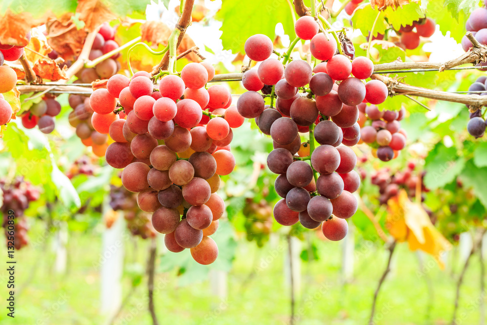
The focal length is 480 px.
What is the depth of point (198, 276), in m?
0.727
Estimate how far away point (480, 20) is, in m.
0.430
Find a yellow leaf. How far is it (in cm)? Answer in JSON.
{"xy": [415, 227], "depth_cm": 75.1}
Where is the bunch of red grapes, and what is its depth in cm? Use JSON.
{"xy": [314, 119], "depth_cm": 35.8}
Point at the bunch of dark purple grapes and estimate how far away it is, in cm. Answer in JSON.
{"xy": [131, 212], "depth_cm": 103.3}
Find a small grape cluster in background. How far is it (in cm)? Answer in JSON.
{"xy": [400, 183], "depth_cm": 89.3}
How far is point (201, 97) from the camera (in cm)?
36.6
